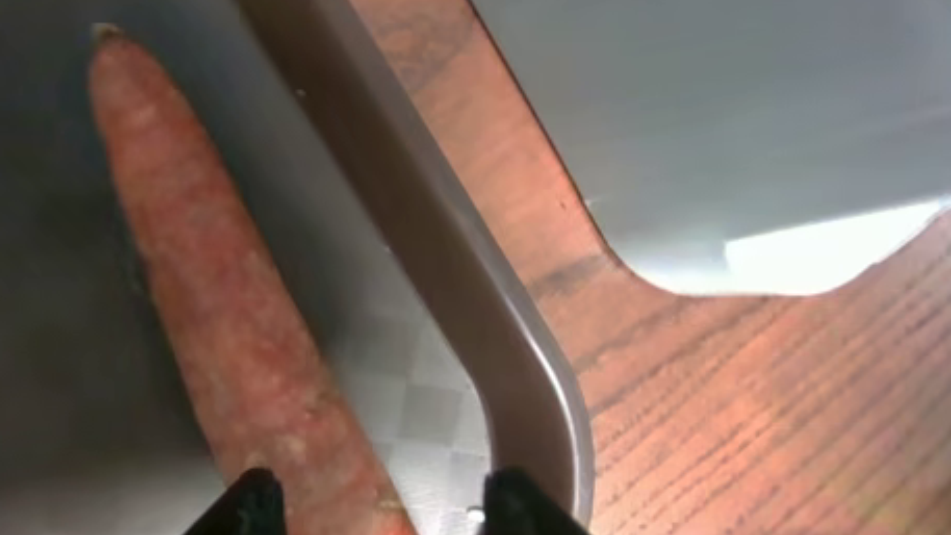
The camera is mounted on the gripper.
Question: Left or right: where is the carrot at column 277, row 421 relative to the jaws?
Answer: Left

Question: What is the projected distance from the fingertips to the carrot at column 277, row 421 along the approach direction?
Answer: 15 mm

